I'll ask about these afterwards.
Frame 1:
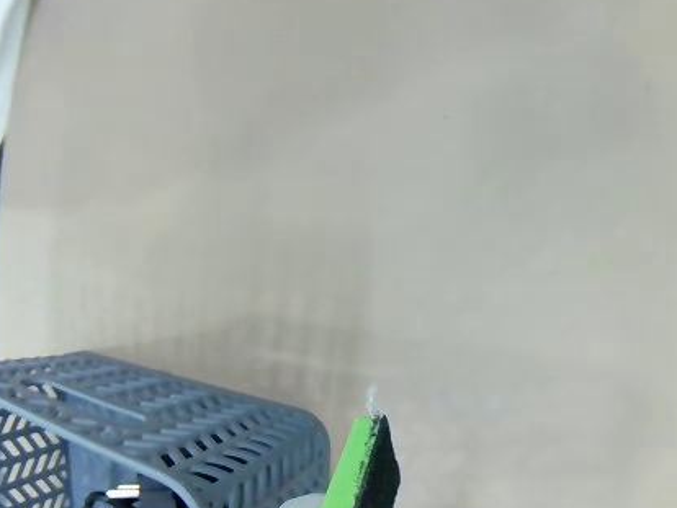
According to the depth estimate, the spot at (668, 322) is 24cm from the camera.
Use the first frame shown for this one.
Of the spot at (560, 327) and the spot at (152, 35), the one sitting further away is the spot at (152, 35).
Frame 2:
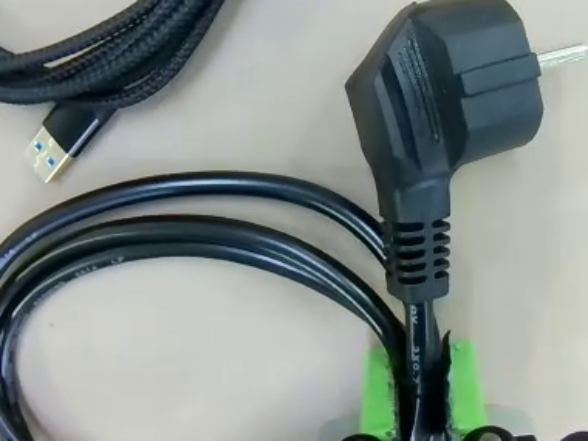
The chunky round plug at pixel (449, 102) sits 11cm from the camera.
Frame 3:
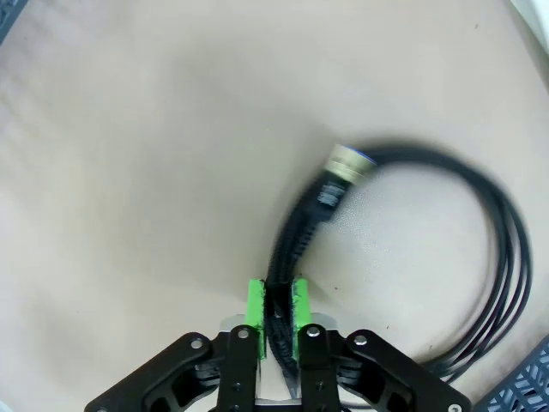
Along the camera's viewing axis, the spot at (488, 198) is 15cm out.
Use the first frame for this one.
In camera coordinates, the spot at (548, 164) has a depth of 26cm.
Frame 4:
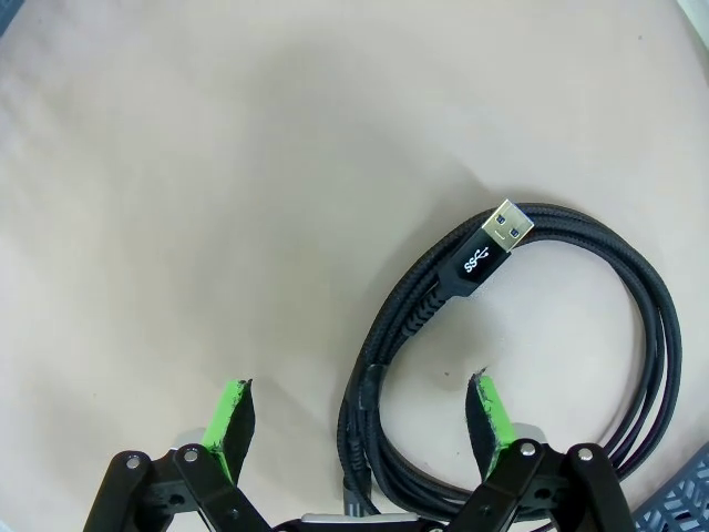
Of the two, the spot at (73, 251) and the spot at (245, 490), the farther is the spot at (245, 490).
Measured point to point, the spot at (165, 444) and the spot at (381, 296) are 13cm apart.
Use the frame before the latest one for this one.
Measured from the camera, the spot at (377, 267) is 16cm away.
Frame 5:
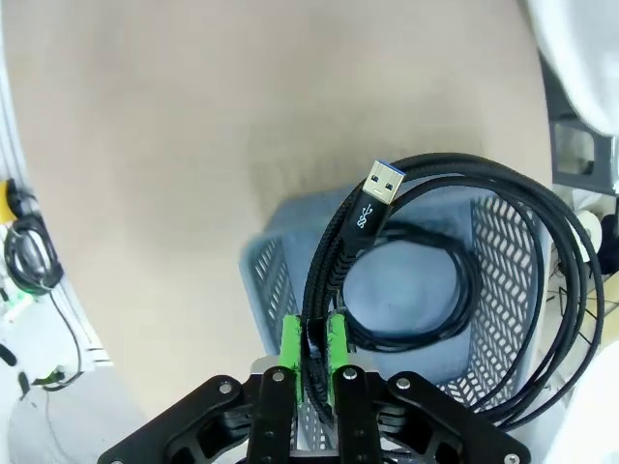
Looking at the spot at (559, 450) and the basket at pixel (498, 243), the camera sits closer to the basket at pixel (498, 243).
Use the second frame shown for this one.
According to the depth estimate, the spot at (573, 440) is 9cm from the camera.
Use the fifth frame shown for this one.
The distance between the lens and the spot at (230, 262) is 36cm.
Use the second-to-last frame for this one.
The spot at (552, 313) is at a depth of 15cm.
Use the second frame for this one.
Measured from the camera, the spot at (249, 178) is 15cm away.
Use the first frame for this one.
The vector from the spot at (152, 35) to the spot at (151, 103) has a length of 5cm.
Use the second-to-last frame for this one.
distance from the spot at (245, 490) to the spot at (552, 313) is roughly 17cm
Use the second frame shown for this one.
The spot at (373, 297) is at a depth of 15cm.
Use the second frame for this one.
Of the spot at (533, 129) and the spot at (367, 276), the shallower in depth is the spot at (533, 129).
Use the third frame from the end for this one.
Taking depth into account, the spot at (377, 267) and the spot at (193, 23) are 16cm apart.
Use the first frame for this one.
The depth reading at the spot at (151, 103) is 35cm.
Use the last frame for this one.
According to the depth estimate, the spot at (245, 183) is 33cm from the camera.
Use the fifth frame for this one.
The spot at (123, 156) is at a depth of 32cm.
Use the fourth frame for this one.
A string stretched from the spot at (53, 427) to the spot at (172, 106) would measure 18cm.
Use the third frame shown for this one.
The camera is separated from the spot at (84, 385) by 19cm.
